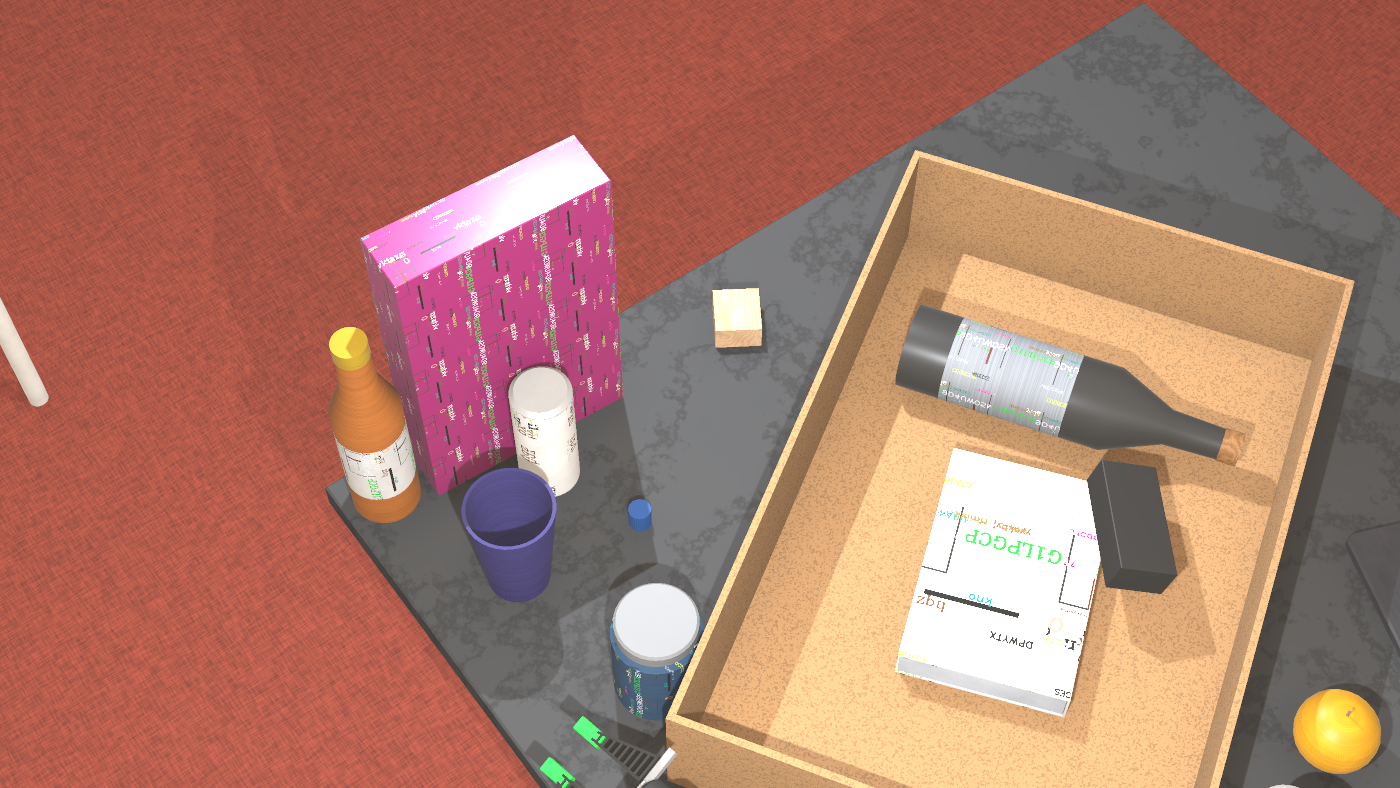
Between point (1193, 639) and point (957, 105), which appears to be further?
point (957, 105)

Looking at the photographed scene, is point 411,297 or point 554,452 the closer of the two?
point 411,297

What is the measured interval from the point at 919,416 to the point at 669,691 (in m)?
0.373

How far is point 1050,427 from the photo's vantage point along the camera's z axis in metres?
1.741

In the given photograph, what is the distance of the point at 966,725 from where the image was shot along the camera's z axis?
1628mm

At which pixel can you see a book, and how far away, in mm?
[1004, 584], 1664 mm

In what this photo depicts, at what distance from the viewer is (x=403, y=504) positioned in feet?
5.648

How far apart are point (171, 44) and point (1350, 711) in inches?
93.23

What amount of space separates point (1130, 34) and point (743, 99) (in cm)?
124.3

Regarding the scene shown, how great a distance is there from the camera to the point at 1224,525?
173.1 centimetres

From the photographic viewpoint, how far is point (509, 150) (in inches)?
124.98

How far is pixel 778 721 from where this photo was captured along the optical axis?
1.629 metres

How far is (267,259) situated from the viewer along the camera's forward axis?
3.055 meters

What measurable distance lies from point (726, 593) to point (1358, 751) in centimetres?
51.0

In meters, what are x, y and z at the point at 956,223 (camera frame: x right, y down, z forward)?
(0.239, -0.159, 1.862)

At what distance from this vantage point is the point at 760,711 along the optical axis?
1634 millimetres

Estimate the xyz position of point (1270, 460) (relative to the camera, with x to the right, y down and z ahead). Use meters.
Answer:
(0.505, 0.059, 1.767)

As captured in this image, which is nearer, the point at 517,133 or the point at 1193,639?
the point at 1193,639
